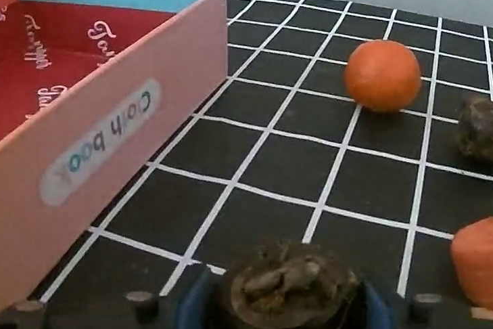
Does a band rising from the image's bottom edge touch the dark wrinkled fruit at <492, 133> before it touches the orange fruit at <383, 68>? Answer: Yes.
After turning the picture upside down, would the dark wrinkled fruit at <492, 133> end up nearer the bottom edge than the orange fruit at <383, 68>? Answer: No.
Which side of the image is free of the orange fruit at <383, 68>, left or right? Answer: Left.
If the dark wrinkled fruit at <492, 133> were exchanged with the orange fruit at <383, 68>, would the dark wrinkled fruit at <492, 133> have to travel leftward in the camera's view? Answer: Yes.
